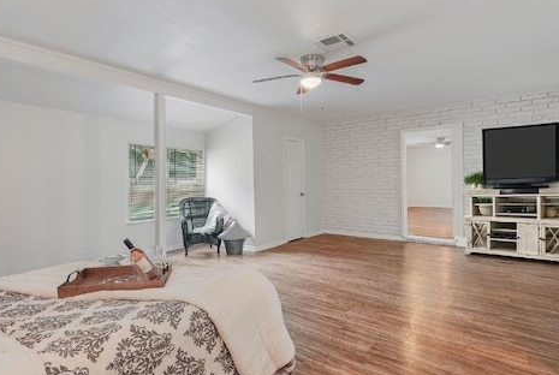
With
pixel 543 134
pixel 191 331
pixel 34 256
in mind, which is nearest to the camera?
pixel 191 331

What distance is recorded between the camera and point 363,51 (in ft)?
11.1

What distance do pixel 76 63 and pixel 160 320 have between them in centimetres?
299

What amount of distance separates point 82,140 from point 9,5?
2.58m

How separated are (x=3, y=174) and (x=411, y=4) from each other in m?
4.58

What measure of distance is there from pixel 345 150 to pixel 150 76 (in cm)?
446

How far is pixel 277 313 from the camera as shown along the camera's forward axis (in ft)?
6.36

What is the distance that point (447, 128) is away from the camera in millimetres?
6087

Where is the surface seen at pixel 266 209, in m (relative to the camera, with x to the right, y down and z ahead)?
(-0.26, 0.38, 5.91)

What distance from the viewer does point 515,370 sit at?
2.22m

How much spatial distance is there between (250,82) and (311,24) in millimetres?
1622

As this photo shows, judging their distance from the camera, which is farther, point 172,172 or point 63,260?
point 172,172

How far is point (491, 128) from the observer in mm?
5622

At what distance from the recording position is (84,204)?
4.58 meters

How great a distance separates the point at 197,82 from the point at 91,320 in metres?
3.38

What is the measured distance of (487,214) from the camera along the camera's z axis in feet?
17.6

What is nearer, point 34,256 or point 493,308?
point 493,308

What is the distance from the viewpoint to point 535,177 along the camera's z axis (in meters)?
5.17

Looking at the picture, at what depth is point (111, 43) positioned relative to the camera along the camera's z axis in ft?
9.56

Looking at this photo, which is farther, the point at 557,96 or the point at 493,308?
the point at 557,96

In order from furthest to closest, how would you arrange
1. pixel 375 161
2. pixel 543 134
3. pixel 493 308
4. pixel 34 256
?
pixel 375 161
pixel 543 134
pixel 34 256
pixel 493 308

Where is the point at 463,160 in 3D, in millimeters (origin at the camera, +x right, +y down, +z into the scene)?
(3065, -469, 5918)

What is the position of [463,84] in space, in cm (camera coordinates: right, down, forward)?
(251, -143, 481)
